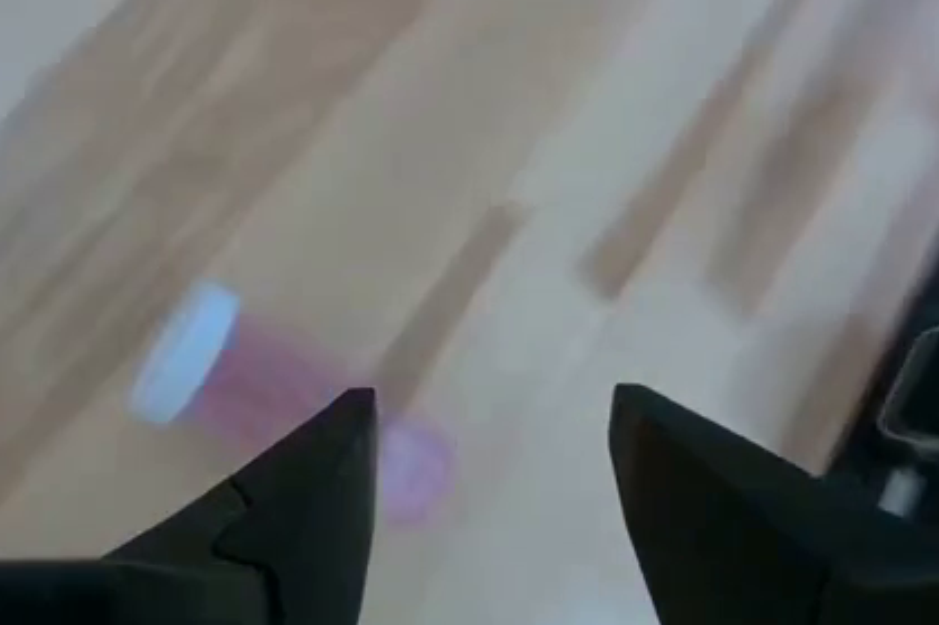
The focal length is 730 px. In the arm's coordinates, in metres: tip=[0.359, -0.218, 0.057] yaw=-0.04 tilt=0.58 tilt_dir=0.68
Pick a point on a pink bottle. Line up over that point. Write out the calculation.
Pink bottle: at (272, 388)
Spot straight below the gripper: (342, 382)
Offset right in the picture ≈ -0.017 m
Offset up in the picture ≈ -0.001 m
Picture right, in the arm's axes = (cos(yaw), sin(yaw)) = (cos(-0.04), sin(-0.04)) = (0.999, -0.040)
Picture up, in the arm's axes = (-sin(yaw), cos(yaw)) = (0.040, 0.999)
Move = offset right · picture right + offset up · picture up = -0.017 · (0.999, -0.040) + (-0.001) · (0.040, 0.999) = (-0.017, 0.000) m
New position = tip + move = (0.359, -0.218) + (-0.017, 0.000) = (0.342, -0.218) m
Length of the move = √((-0.017)² + 0.000²) = 0.017 m
Lined up already (within 0.02 m)? 0.017 < 0.02, so yes
